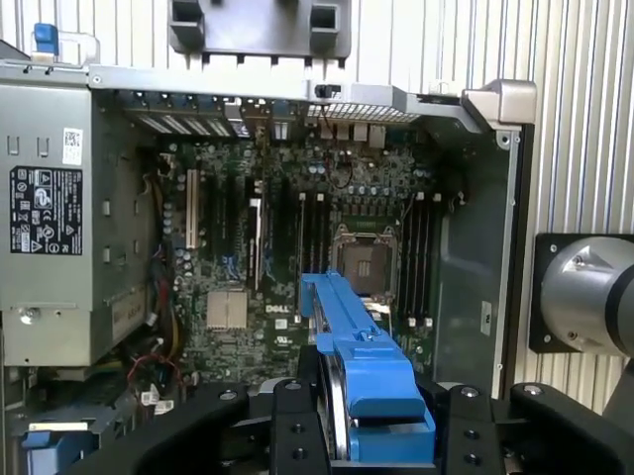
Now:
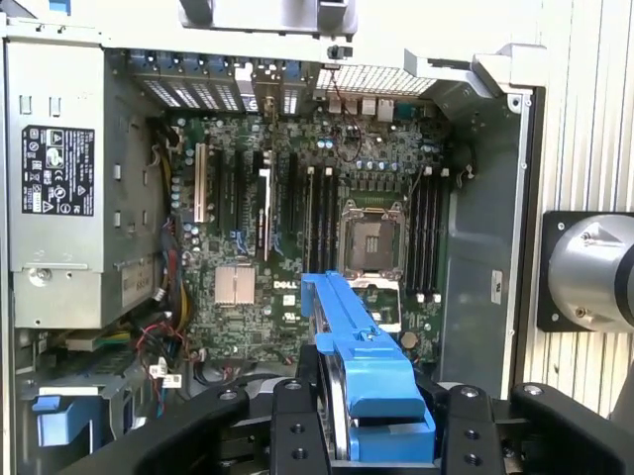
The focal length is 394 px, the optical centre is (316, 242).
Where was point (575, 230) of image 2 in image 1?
[567, 252]
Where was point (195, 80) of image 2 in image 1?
[184, 114]
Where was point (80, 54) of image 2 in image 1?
[67, 95]
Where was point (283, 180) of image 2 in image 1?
[275, 205]
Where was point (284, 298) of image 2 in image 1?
[276, 322]
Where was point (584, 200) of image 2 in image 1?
[577, 222]
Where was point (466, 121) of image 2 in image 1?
[457, 149]
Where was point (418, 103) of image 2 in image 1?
[410, 128]
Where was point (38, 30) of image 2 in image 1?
[25, 71]
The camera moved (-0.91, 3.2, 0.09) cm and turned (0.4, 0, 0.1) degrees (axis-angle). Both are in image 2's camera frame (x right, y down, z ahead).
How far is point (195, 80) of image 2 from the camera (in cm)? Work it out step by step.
Same point in image 1: (184, 114)
Lens distortion: small
Corrected for the turn = (184, 114) rotated by (-0.4, 0, -0.1) degrees = (184, 117)
Parallax in y = 117 - 80 = 37 px
Pixels from centre = 117 - 242 = -125 px
Depth = (focal length * move down - pixels from centre * move ahead) / parallax = (394 * 3.2 - (-125) * 0.09) / 37 = (1260.8 - (-11.25)) / 37 = 1272.05 / 37 = 34.4 cm
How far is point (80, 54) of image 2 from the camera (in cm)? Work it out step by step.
Same point in image 1: (67, 95)
Lens distortion: small
Corrected for the turn = (67, 95) rotated by (-0.4, 0, -0.1) degrees = (67, 99)
Parallax in y = 99 - 54 = 45 px
Pixels from centre = 99 - 242 = -143 px
Depth = (focal length * move down - pixels from centre * move ahead) / parallax = (394 * 3.2 - (-143) * 0.09) / 45 = (1260.8 - (-12.87)) / 45 = 1273.67 / 45 = 28.3 cm
